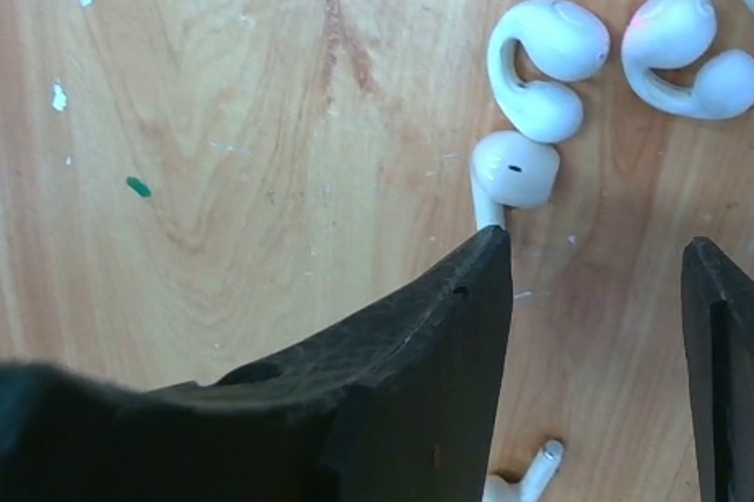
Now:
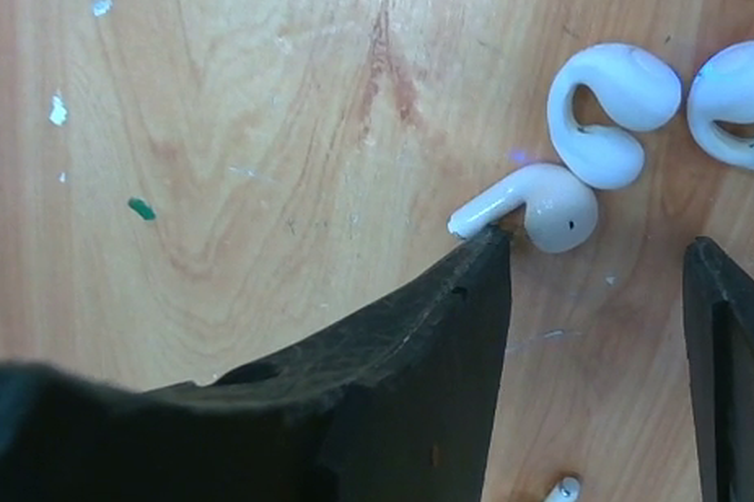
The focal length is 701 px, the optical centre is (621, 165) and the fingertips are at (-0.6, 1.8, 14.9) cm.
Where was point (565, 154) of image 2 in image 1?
[508, 110]
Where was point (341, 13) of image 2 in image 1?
out of view
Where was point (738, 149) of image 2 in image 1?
[677, 97]
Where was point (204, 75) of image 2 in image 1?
[181, 56]
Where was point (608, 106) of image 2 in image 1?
[536, 58]
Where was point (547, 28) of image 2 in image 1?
out of view
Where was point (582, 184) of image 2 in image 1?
[531, 141]
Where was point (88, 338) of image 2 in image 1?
[104, 311]
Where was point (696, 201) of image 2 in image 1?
[646, 155]
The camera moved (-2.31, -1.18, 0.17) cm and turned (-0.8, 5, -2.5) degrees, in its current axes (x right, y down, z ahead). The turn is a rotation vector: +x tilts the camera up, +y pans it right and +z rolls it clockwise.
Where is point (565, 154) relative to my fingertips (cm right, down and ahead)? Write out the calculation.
In image 1: (508, 110)
Lens distortion: small
Corrected for the turn = (508, 110) rotated by (0.8, -5, 2.5) degrees = (447, 93)
Disparity in x = 447 − 565 = -118 px
Pixels from centre = 447 − 621 = -174 px
Depth = (focal length × move right − pixels from centre × move ahead) / disparity = (701 × (-2.31) − (-174) × 0.17) / (-118) = (-1619.31 − (-29.58)) / (-118) = -1589.73 / (-118) = 13.5 cm
Right of the camera = (x − centre x) × depth / focal length = (565 − 621) × 13.5 / 701 = -1.1 cm
Down from the camera = (y − centre y) × depth / focal length = (154 − 165) × 13.5 / 701 = -0.2 cm
From the fingertips = (right, down, depth) − fingertips = (-1.1, -0.2, 13.5) − (-0.6, 1.8, 14.9) = (-0.5, -2.0, -1.4) cm
Would the fingertips close on that exact spot? no
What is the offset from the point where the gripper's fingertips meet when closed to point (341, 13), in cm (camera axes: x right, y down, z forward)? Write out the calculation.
In image 1: out of view, so can't triangulate
Depth by eye ≈ 13.3 cm
Right of the camera = (x − centre x) × depth / focal length = (341 − 621) × 13.3 / 701 = -5.3 cm
Down from the camera = (y − centre y) × depth / focal length = (13 − 165) × 13.3 / 701 = -2.9 cm
From the fingertips = (right, down, depth) − fingertips = (-5.3, -2.9, 13.3) − (-0.6, 1.8, 14.9) = (-4.7, -4.7, -1.6) cm
Would the fingertips close on that exact spot? no
